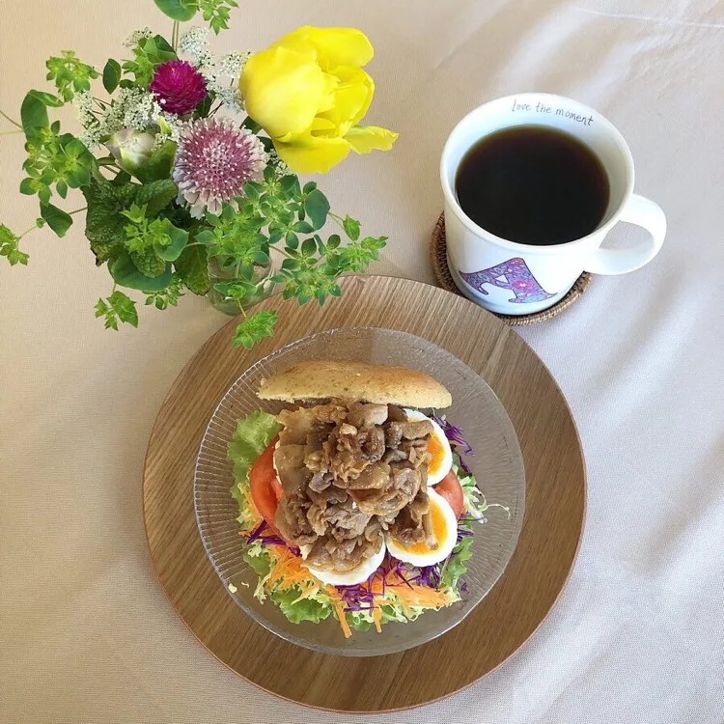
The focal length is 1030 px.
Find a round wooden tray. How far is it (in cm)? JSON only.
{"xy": [506, 597], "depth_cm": 58.3}
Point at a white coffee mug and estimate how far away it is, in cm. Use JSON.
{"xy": [556, 263], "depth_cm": 55.0}
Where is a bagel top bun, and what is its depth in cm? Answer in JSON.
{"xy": [356, 385], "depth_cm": 54.2}
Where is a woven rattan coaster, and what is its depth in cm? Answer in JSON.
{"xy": [507, 319], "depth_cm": 62.9}
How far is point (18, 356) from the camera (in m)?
0.640
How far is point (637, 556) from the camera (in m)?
0.610
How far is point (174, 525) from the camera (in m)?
0.598
